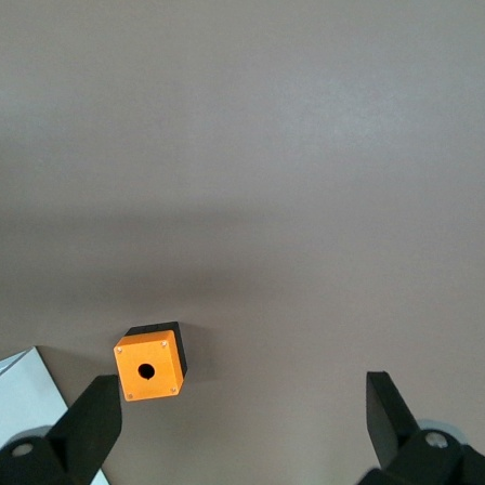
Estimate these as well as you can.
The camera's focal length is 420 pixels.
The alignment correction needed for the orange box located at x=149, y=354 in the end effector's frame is 14 centimetres left and 14 centimetres down.
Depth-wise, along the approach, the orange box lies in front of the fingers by 36 centimetres.
